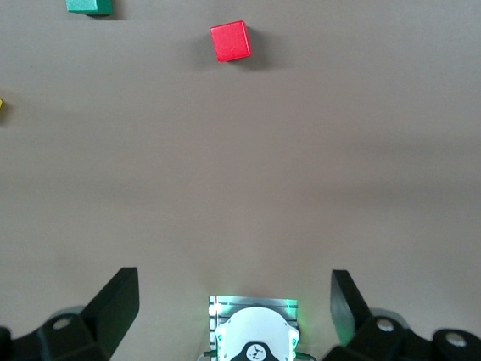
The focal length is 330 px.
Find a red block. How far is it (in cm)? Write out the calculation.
Position in the image: (230, 37)
Edges: (214, 45), (248, 37)
Apparent size = √((248 - 214)² + (45 - 37)²) = 35 px
Actual size ≈ 5.3 cm
Depth = focal length · actual size / apparent size = 330 · 5.3 / 35 = 50.0 cm
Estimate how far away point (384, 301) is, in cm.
70.0
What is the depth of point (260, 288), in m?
0.702
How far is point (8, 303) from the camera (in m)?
0.742
